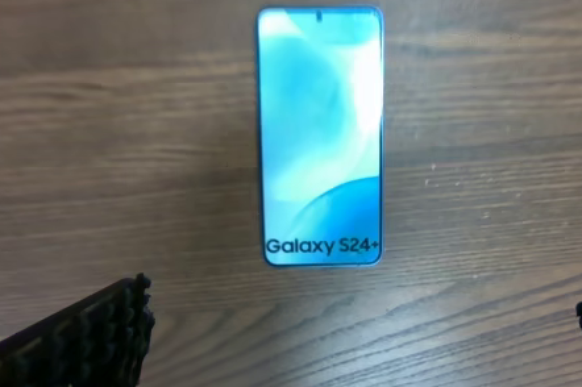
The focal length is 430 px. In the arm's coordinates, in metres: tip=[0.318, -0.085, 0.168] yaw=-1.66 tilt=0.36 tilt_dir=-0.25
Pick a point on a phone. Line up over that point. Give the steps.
Phone: pixel (320, 41)
Where the gripper would land: (336, 178)
Offset right in the image ≈ -0.009 m
Offset up in the image ≈ 0.082 m
Image right, in the arm's axes = (cos(yaw), sin(yaw)) = (cos(-1.66), sin(-1.66)) = (-0.089, -0.996)
Image up, in the arm's axes = (-sin(yaw), cos(yaw)) = (0.996, -0.089)
Move = offset right * image right + offset up * image up = -0.009 * (-0.089, -0.996) + 0.082 * (0.996, -0.089) = (0.082, 0.002) m
New position = tip + move = (0.318, -0.085) + (0.082, 0.002) = (0.400, -0.083) m
Distance to move = sqrt(0.082^2 + 0.002^2) = 0.082 m
Lined up before the move (within 0.02 m)? 0.082 >= 0.02, so no
